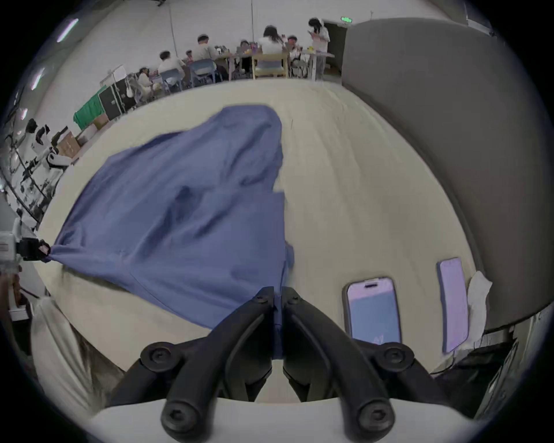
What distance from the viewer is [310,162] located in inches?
11.61

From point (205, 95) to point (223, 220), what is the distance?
87.0cm

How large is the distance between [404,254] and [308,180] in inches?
7.63

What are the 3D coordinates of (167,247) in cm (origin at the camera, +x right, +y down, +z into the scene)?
(-14.4, 3.4, 18.5)

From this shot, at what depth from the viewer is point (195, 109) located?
20.32 inches

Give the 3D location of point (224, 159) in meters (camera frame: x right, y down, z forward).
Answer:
(-0.100, -0.118, 0.290)

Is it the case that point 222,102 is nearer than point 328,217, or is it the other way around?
point 328,217

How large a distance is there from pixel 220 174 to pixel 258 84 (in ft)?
2.77

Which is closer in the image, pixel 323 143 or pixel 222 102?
pixel 323 143

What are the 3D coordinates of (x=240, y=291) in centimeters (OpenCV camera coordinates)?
(-3.4, 6.5, 14.4)

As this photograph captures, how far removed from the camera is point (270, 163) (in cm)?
28.9

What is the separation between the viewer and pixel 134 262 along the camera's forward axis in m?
0.15

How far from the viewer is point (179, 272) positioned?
0.484ft

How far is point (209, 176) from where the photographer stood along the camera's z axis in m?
0.27

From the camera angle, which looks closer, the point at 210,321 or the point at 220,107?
the point at 210,321

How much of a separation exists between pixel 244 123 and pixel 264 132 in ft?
0.19

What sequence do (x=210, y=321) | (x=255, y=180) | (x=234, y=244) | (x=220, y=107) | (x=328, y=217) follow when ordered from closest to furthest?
1. (x=210, y=321)
2. (x=234, y=244)
3. (x=328, y=217)
4. (x=255, y=180)
5. (x=220, y=107)

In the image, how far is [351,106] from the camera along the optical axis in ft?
1.66

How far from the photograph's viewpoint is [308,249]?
0.671 ft

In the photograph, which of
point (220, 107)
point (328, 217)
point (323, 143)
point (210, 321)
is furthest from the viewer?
point (220, 107)

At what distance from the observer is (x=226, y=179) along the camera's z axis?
26.7 cm

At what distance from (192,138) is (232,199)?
245 mm

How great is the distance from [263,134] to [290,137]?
0.06 m
